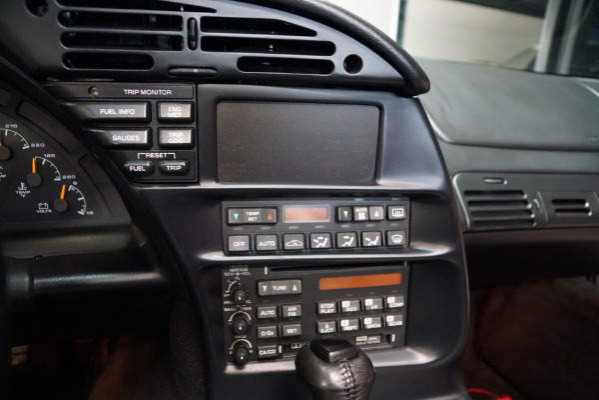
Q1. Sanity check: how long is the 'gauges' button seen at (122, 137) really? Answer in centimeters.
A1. approximately 6.1 centimeters

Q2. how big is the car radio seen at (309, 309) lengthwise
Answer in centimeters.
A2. approximately 19.3 centimeters

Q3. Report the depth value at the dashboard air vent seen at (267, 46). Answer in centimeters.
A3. approximately 65.0 centimeters

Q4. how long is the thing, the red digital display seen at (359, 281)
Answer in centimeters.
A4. approximately 8.7 centimeters

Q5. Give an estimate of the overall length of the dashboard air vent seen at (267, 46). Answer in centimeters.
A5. approximately 13.1 centimeters

